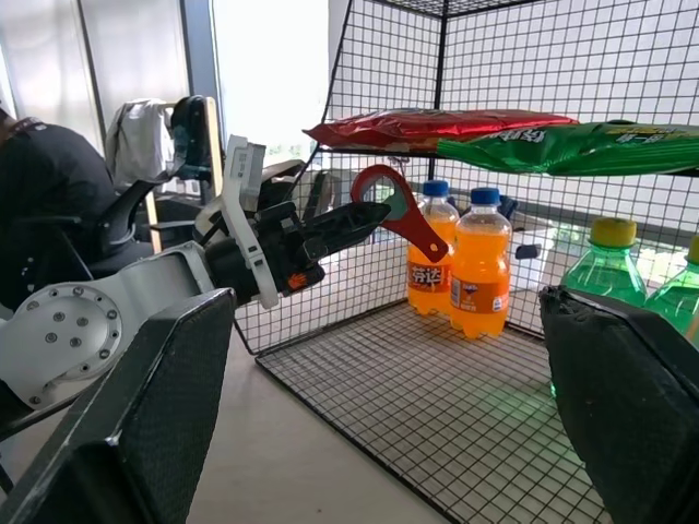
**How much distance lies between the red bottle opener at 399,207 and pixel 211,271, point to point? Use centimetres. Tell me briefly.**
The estimated distance from pixel 211,271 to the red bottle opener at 399,207 is 15 centimetres.

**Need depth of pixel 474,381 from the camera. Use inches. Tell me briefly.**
From where the picture was taken, pixel 474,381 is about 15 inches away.

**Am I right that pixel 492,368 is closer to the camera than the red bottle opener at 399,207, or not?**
No.

